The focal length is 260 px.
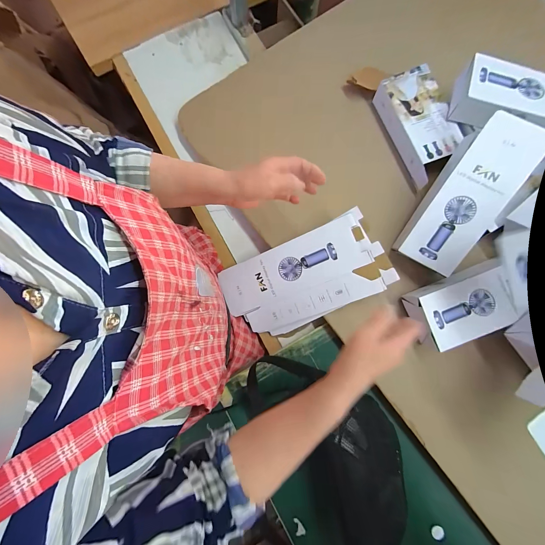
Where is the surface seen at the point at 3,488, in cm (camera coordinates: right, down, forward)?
(-14.1, 11.3, 13.4)

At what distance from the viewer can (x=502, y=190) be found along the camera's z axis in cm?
40.7

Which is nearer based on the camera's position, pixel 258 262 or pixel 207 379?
pixel 207 379

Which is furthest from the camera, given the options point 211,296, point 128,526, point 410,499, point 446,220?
point 410,499

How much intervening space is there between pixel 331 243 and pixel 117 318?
0.35 metres

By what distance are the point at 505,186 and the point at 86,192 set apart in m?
0.56

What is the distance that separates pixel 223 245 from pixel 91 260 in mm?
357

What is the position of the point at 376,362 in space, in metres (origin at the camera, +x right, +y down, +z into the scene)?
(0.117, 0.102, 0.289)

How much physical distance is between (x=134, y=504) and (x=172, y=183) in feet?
1.11

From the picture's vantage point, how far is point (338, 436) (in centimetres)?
41.3

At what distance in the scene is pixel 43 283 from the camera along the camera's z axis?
163 millimetres

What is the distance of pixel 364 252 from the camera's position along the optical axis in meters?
0.44

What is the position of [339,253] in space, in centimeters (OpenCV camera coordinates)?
(12.0, -3.4, 45.6)

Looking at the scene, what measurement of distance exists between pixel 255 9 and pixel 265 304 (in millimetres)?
1751

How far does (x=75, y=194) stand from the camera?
0.659 feet

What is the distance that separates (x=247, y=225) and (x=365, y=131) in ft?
1.13

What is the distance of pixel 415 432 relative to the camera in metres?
0.47

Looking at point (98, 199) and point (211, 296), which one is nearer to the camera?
point (98, 199)

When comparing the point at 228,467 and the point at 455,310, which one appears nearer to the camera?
the point at 228,467

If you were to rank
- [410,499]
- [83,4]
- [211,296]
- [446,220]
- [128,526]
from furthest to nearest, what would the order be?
1. [83,4]
2. [410,499]
3. [446,220]
4. [211,296]
5. [128,526]

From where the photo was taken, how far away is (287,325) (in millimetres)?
497

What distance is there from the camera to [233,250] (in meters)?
0.56

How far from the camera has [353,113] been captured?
573 mm
